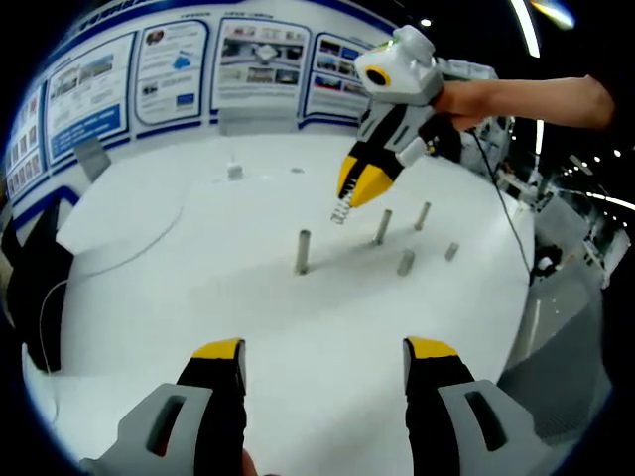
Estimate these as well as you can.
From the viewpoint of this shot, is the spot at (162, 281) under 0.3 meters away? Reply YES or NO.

YES

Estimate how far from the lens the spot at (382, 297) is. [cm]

23.9

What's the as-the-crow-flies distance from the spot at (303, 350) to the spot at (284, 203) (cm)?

27.2

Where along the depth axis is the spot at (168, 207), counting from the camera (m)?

0.317

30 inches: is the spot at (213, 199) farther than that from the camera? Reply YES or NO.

NO

